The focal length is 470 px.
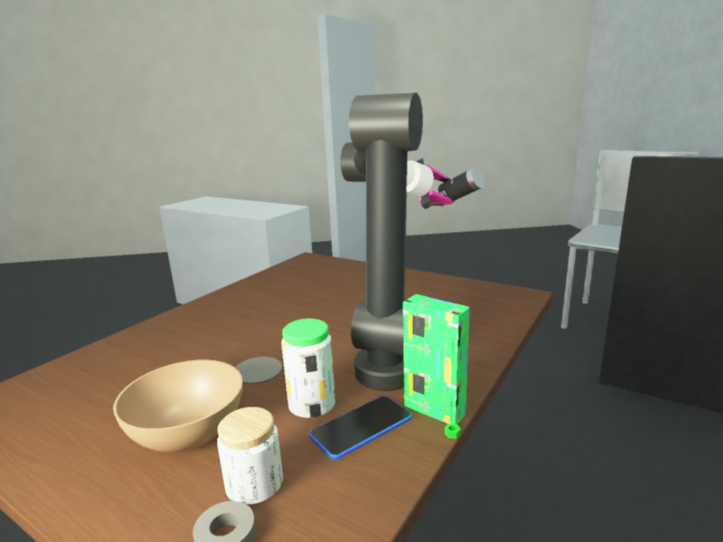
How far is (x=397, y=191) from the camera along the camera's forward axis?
74.1 centimetres

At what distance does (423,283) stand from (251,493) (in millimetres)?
800

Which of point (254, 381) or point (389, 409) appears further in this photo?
point (254, 381)

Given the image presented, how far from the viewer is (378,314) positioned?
78.9 cm

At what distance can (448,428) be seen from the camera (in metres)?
0.70

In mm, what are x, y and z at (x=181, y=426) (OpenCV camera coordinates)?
(-237, 205, 622)

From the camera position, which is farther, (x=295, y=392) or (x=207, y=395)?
(x=207, y=395)

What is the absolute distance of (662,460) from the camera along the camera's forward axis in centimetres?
153.1

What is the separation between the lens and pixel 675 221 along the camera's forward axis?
5.365ft

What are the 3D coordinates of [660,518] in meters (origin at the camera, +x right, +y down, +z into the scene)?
(0.836, 0.692, 1.325)

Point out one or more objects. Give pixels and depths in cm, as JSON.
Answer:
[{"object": "bowl", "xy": [179, 405], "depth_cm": 76.8}, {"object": "phone", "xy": [359, 426], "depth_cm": 70.9}, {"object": "coaster", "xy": [258, 369], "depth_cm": 88.2}, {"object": "jar", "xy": [308, 368], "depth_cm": 71.0}]

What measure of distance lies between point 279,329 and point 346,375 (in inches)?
9.91

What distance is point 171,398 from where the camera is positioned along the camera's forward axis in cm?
76.7

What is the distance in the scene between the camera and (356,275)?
135.3cm

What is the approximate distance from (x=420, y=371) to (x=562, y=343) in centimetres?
179.2

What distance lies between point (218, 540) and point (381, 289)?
1.364 feet

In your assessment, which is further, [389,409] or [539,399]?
[539,399]

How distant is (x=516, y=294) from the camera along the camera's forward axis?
117.6 cm
